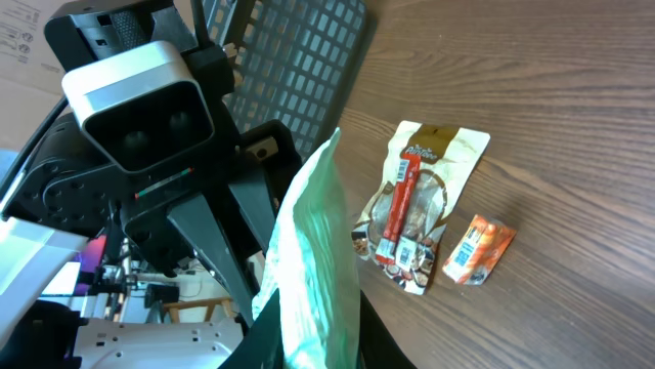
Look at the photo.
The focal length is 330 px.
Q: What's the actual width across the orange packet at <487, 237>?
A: 77 millimetres
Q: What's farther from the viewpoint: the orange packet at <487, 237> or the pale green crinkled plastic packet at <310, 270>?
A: the orange packet
